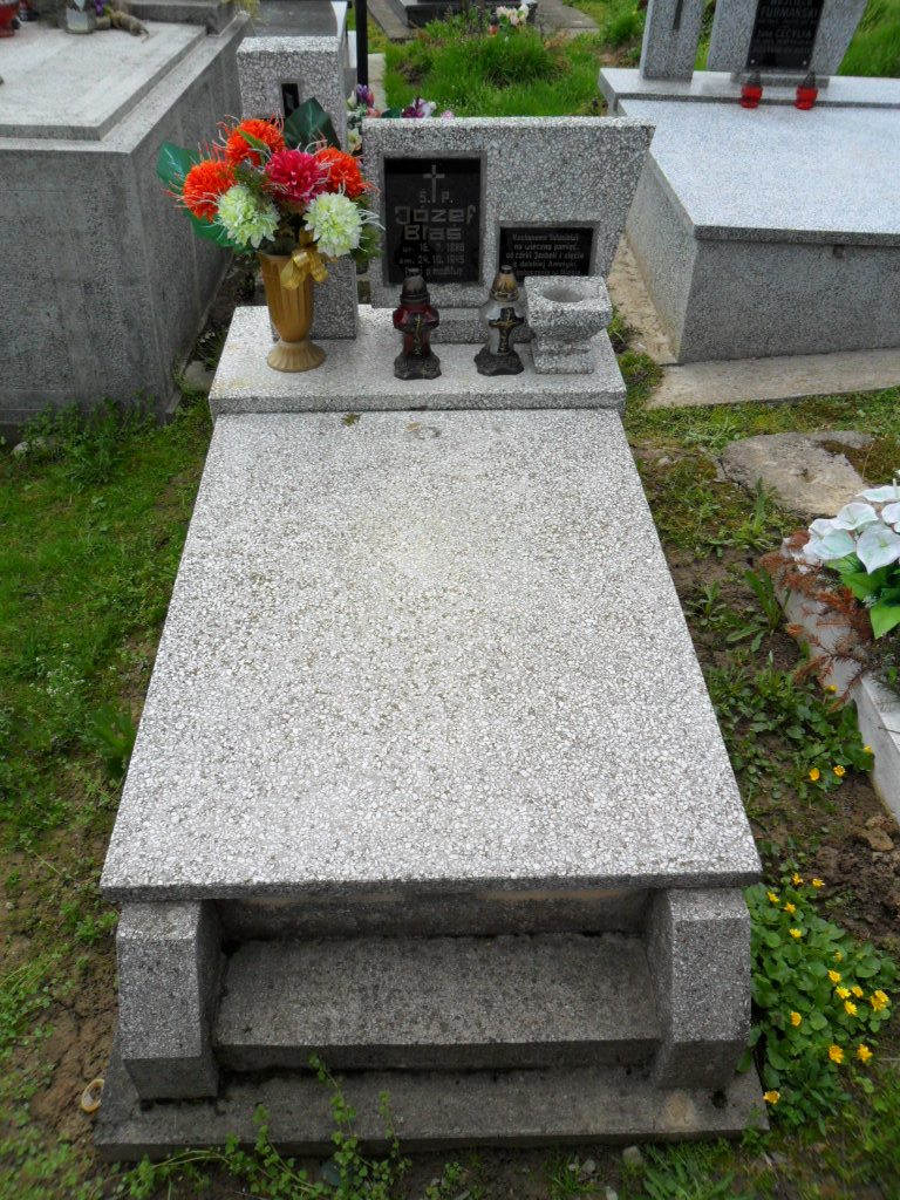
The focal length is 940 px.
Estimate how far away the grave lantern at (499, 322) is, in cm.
214.6
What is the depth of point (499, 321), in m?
2.092
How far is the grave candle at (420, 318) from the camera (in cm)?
212.8
